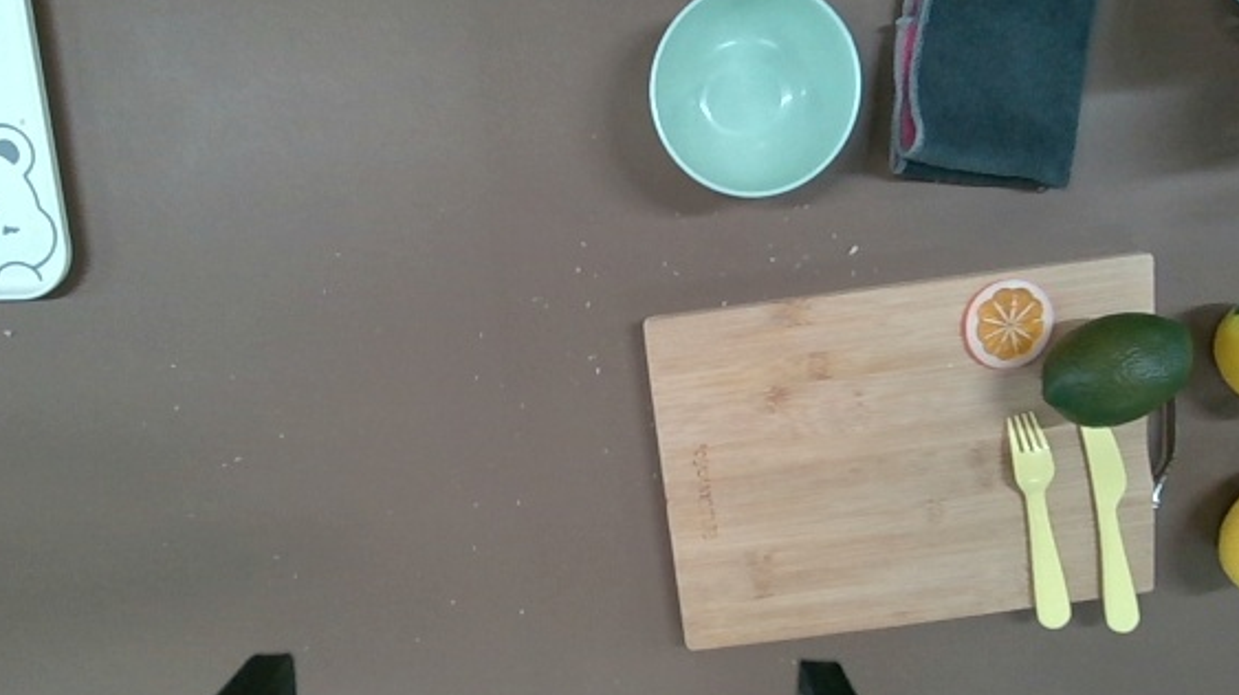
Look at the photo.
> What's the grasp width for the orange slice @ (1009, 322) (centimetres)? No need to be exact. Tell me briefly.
Around 6 centimeters, I'd say.
